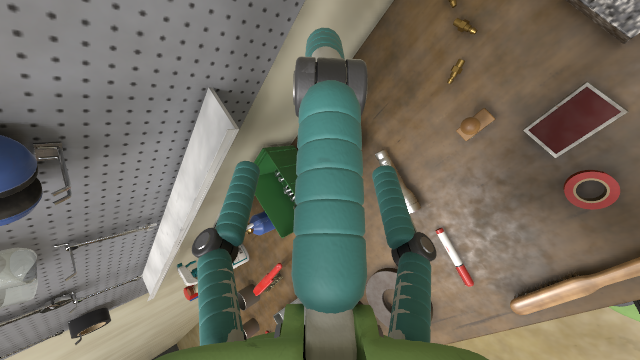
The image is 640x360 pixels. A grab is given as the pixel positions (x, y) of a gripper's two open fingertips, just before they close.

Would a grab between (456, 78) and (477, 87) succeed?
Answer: No

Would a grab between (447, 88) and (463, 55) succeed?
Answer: Yes

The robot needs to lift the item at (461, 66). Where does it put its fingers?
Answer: [[445, 68], [466, 75]]

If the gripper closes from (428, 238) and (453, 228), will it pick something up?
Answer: No

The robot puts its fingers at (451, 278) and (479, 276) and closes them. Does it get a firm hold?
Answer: No

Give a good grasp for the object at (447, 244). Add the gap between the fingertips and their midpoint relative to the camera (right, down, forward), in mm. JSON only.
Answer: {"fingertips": [[444, 258], [464, 254]], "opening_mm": 45, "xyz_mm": [303, 172, 581]}

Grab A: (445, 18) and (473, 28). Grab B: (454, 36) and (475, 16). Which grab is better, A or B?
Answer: B

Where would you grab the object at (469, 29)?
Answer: [[457, 38], [473, 13]]

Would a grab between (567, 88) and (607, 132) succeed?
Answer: Yes

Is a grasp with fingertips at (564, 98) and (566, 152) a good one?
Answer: No

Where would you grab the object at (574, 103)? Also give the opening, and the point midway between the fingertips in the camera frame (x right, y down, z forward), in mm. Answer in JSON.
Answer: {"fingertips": [[547, 103], [594, 141]], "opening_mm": 90, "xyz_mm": [412, -96, 423]}

